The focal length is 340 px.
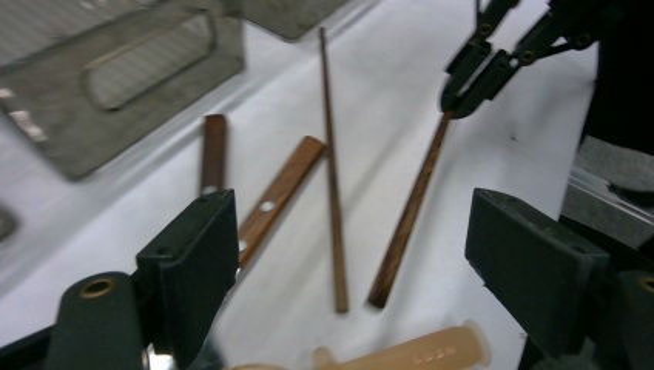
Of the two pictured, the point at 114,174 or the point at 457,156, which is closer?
the point at 114,174

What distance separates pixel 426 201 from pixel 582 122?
0.574ft

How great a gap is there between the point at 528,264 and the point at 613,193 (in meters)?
1.36

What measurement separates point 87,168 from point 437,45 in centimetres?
30.0

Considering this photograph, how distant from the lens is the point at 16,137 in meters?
0.20

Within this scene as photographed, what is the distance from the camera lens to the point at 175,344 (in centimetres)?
6.7

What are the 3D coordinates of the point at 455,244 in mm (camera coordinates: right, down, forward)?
(77, 35, 200)

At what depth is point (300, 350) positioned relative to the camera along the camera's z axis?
159 millimetres

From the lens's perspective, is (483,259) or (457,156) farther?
(457,156)

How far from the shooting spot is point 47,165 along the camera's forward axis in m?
0.20

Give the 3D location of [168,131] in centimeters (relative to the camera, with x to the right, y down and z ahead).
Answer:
(-10.5, -3.6, 22.2)

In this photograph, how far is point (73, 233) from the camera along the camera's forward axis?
0.580 ft

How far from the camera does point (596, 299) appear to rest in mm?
62

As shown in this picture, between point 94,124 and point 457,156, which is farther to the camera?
point 457,156

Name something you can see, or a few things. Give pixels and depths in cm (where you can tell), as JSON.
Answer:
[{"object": "beige handle", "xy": [409, 352], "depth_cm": 15.3}, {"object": "thinner stick", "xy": [335, 191], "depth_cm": 21.0}, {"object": "brown stick", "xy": [409, 208]}]

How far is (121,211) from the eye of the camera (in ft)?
0.61

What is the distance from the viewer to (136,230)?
0.18 m

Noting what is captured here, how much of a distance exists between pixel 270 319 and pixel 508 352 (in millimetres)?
122
